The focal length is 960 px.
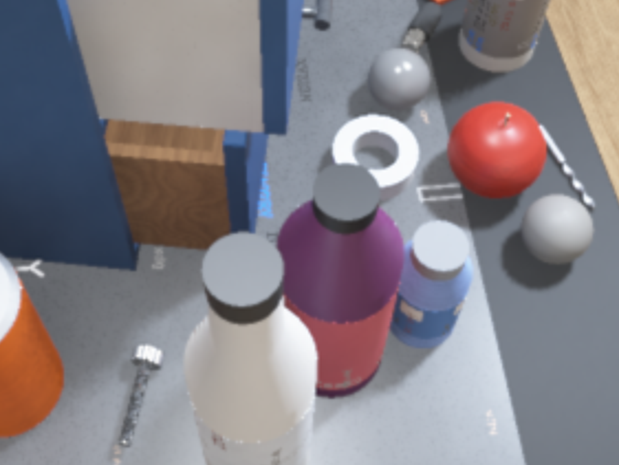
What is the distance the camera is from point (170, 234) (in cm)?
59.5

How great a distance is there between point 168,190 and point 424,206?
0.180m

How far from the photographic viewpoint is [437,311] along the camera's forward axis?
54.3cm

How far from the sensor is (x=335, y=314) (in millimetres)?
468

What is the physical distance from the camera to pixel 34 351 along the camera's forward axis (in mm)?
503

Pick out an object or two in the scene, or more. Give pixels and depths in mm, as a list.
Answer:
- ball [556,230]: 588 mm
- bolt [146,364]: 567 mm

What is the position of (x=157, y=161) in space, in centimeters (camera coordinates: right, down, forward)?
(-8.4, -3.9, 52.1)

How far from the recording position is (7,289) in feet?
1.535

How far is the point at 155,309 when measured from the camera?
59.8 centimetres

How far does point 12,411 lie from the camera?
20.56 inches

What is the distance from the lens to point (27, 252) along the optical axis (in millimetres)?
602

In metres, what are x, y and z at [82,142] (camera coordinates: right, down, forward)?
(-0.116, -0.046, 0.483)
